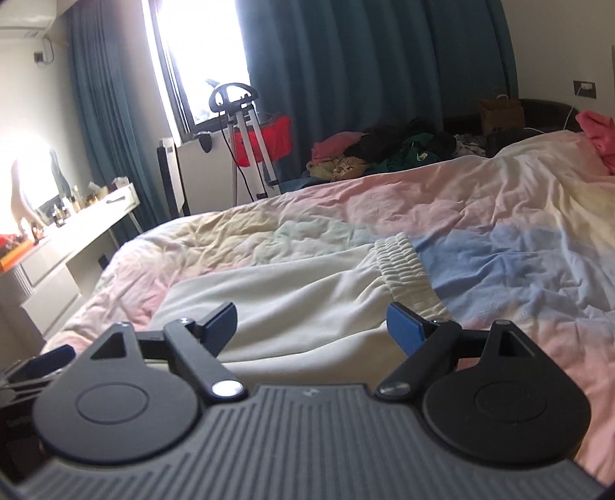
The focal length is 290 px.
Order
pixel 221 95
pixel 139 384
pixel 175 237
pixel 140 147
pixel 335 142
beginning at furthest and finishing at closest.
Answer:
1. pixel 140 147
2. pixel 335 142
3. pixel 221 95
4. pixel 175 237
5. pixel 139 384

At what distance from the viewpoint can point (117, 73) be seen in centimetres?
142.7

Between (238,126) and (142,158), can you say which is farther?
(142,158)

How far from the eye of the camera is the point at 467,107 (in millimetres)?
1536

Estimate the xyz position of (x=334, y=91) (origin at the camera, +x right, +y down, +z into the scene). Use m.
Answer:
(0.131, -0.901, 1.549)

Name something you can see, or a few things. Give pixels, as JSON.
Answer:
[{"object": "gathered elastic waistband", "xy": [404, 265]}]

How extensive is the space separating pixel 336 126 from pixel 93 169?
1870mm

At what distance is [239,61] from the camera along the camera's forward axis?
156.3 centimetres

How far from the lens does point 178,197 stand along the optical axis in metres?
1.226

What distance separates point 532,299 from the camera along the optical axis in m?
0.280

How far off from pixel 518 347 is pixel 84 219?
1.793 m

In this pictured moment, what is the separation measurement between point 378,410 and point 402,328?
6.5 centimetres

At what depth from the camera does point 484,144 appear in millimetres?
1350

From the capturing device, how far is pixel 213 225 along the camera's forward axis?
2.422ft

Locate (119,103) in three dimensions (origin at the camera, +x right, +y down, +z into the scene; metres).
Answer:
(-1.378, -0.982, 1.517)

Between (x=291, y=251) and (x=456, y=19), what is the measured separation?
1.923 metres

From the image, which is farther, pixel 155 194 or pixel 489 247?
pixel 155 194

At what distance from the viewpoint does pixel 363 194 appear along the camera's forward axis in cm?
64.9
